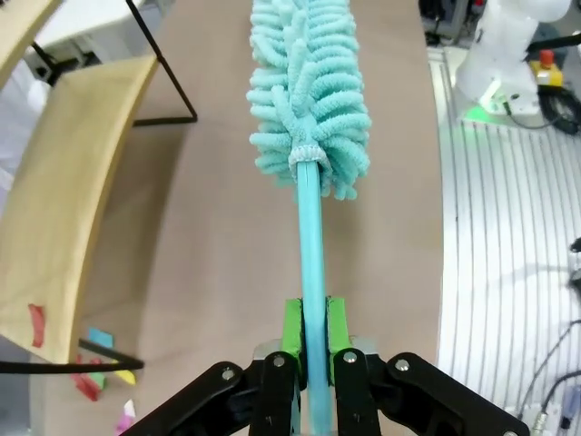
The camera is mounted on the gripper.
<question>Distance, the spot at pixel (418, 292) to the spot at pixel (141, 288)? Report lengths in cm.</question>
<answer>about 39.2 centimeters</answer>
<question>When you look at this photo, can you tell me which of the two, the spot at pixel (500, 242) or the spot at pixel (293, 228), is positioned farther away from the camera that took it?</question>
<answer>the spot at pixel (500, 242)</answer>
<question>Any idea how far the spot at pixel (451, 213) is from the spot at pixel (293, 228)? Report lengths in cm.</question>
<answer>about 32.2 centimeters</answer>
<question>the depth at the spot at pixel (141, 288)? Report lengths in cm.</question>
<answer>about 44.9 centimeters</answer>
<question>what depth is the spot at pixel (435, 272) at
Report lengths in cm.</question>
<answer>about 40.8 centimeters</answer>
<question>Out of the spot at pixel (451, 213) and the spot at pixel (418, 292), which one is the farther away?</question>
<answer>the spot at pixel (451, 213)</answer>
<question>Quick one: depth of the spot at pixel (494, 238)? Report lengths in cm.</question>
<answer>about 54.7 centimeters</answer>
<question>Roughly how far is the spot at pixel (435, 272) from the spot at pixel (500, 242) in the actual scene? Report lengths in cm.</question>
<answer>about 24.7 centimeters</answer>
